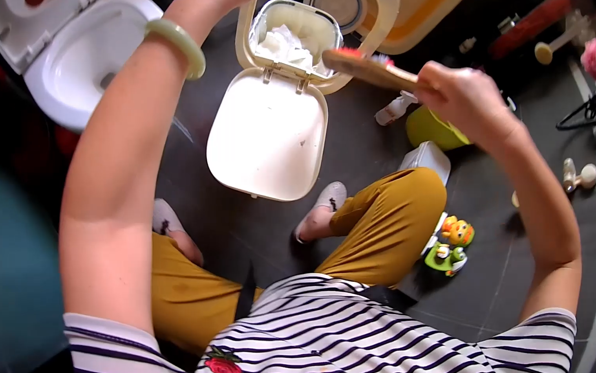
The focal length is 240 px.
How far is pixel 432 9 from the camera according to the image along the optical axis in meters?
0.709

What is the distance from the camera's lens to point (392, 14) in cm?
24.6

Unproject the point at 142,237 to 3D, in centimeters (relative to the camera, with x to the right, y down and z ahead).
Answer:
(-12.3, 4.3, 16.1)

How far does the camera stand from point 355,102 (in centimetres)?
95.8

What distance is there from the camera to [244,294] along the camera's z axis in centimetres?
42.4

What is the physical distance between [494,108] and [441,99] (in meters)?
0.067

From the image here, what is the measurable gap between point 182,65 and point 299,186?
0.859 feet

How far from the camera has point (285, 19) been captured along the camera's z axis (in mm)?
592

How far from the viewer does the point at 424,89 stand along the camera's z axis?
0.252 meters

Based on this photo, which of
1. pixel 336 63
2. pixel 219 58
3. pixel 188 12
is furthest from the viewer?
pixel 219 58

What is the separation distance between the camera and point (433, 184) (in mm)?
446

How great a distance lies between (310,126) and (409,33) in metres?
0.872

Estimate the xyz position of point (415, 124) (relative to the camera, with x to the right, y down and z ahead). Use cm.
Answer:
(53.2, -27.0, 96.8)

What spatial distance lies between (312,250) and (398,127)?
640 mm

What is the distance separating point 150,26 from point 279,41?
514 mm

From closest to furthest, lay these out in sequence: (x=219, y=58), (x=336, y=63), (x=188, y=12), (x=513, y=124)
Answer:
1. (x=188, y=12)
2. (x=513, y=124)
3. (x=336, y=63)
4. (x=219, y=58)

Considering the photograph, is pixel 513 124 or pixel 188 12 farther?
pixel 513 124

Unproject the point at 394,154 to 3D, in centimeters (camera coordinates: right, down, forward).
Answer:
(43.3, -13.7, 101.4)

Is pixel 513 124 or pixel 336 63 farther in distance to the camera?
pixel 336 63

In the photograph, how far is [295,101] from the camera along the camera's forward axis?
41.9cm

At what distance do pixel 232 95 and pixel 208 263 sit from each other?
1.713 ft

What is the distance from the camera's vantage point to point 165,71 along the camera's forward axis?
0.485ft
